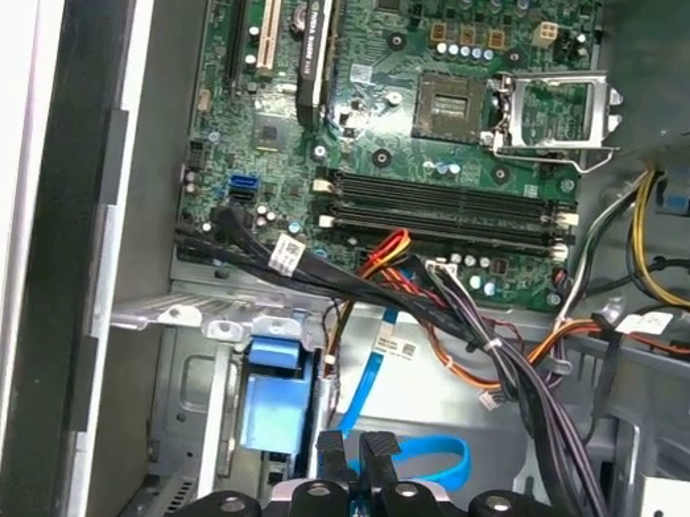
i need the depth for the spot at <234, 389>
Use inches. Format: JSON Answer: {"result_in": 7.5}
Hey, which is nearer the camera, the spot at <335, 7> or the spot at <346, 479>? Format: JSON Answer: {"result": "spot at <346, 479>"}
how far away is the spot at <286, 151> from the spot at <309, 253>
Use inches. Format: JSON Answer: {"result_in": 3.9}
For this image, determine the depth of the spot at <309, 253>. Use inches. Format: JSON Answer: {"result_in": 10.0}
